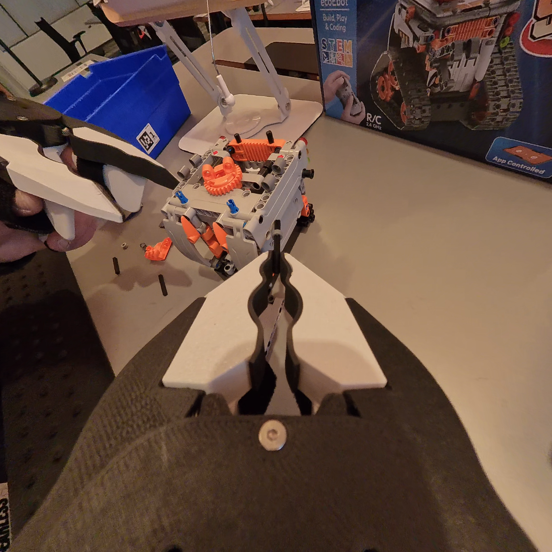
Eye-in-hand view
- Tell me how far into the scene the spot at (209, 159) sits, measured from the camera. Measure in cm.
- The depth is 19.3 cm.
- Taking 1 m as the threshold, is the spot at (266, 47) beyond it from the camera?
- no
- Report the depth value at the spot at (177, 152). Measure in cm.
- About 41.4 cm.
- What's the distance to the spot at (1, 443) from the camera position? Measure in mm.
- The spot at (1, 443) sits about 213 mm away.
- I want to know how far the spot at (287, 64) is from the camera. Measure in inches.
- Close to 18.3 in.
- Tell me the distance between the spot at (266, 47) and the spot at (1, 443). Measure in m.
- My estimate is 0.791 m.
